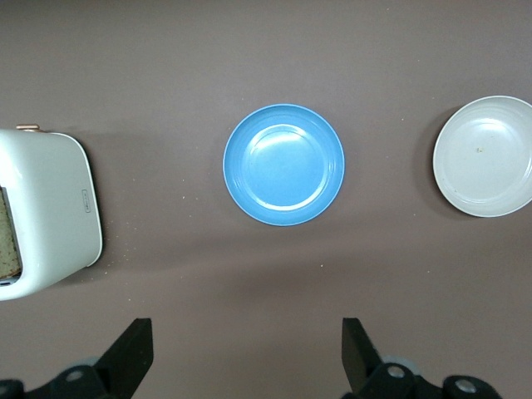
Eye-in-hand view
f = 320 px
the blue plate at 283,157 physical width - 20 cm
depth of the blue plate at 283,157 - 54 cm
